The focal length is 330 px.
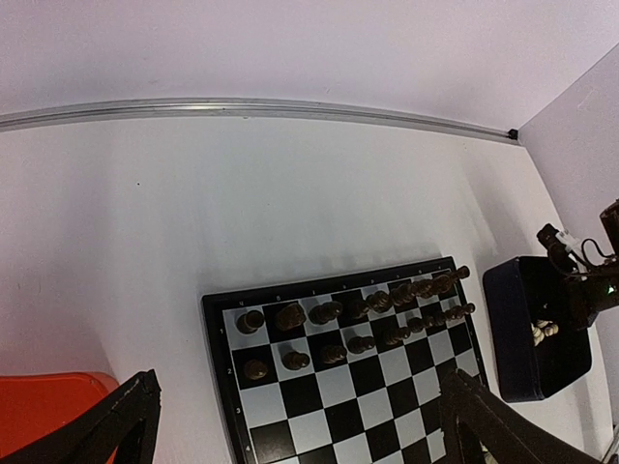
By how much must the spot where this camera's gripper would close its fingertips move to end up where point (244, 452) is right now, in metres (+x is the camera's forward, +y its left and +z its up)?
(0.113, 0.042, -0.118)

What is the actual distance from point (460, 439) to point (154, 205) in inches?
11.23

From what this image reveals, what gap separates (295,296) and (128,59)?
29.5cm

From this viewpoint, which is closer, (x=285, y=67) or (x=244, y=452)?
(x=244, y=452)

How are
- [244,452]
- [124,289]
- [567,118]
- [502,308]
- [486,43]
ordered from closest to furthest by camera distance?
[244,452], [124,289], [502,308], [486,43], [567,118]

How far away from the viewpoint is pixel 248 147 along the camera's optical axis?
1.125 feet

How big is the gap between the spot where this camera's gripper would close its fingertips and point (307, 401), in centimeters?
17.0

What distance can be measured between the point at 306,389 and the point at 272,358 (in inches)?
1.49

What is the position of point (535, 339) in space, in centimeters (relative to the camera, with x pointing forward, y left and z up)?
(36.3, -33.1, -15.9)

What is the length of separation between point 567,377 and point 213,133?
590 millimetres

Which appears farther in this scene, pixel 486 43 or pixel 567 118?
pixel 567 118

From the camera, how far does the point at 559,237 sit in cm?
34.4

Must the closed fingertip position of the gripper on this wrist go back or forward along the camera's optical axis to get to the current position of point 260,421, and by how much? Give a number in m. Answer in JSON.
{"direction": "forward", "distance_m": 0.128}

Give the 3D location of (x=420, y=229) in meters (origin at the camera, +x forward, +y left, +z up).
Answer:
(0.379, -0.145, -0.003)

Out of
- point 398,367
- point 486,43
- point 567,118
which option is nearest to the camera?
point 398,367

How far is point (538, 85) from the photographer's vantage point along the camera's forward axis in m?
0.49

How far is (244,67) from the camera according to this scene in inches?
13.59

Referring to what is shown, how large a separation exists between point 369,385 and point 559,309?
0.32 metres

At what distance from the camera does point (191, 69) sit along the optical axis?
1.067 ft

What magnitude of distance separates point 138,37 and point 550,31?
578 millimetres

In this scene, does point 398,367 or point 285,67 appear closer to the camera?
point 398,367

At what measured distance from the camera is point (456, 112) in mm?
534

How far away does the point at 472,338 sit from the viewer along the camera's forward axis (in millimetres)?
321

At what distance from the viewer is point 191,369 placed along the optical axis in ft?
0.77

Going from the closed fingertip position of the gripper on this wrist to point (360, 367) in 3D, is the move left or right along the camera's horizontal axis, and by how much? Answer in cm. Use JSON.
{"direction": "right", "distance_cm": 5.2}

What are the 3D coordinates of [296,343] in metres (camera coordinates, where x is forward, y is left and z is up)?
(0.257, 0.003, -0.095)

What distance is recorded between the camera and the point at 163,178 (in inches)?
11.59
